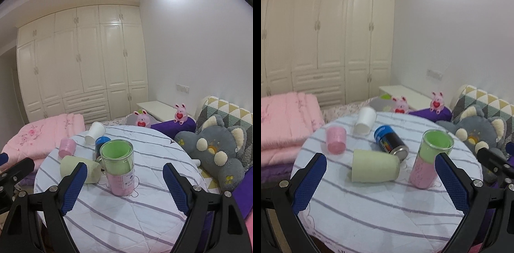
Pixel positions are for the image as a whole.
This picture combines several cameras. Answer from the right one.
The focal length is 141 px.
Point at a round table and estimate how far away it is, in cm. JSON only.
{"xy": [383, 211], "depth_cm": 23.4}
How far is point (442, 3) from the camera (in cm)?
106.0
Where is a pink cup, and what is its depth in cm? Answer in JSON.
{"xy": [336, 139], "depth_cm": 36.7}
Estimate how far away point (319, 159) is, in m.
0.10
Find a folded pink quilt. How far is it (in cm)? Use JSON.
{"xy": [265, 128], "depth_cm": 68.7}
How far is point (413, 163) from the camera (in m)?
0.36
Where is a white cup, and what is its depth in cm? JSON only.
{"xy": [365, 121], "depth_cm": 46.5}
